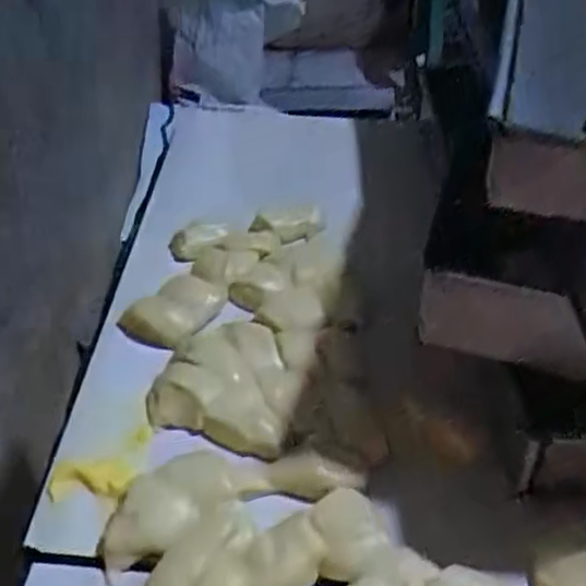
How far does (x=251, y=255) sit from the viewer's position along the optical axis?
0.568 m

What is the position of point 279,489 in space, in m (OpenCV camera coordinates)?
(-0.008, 0.109, 0.431)

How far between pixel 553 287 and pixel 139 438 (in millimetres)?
250

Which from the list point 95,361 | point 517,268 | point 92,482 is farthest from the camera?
point 95,361

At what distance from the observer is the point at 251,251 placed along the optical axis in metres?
0.571

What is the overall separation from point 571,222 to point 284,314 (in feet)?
0.722

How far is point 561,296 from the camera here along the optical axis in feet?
1.198

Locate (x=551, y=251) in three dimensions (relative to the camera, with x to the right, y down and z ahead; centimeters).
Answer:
(12.0, -1.9, 36.0)

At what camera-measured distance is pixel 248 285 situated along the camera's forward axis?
0.545m

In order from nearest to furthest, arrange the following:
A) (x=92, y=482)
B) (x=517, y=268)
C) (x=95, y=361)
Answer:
(x=517, y=268)
(x=92, y=482)
(x=95, y=361)

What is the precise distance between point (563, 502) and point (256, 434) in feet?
0.549

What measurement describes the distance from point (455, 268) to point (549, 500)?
0.132m

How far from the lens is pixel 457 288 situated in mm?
393

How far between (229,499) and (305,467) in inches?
1.85

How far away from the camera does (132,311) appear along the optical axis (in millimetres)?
526

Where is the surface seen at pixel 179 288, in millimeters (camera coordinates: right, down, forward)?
(-82, -3, 543)

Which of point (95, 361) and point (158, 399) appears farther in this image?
point (95, 361)

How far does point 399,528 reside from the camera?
16.30 inches

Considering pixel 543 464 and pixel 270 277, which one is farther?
pixel 270 277

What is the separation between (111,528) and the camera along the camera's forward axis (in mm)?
400

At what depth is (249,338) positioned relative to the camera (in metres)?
0.507

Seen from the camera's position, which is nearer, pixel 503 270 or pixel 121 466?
pixel 503 270

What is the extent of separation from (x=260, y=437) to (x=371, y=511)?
0.075 m
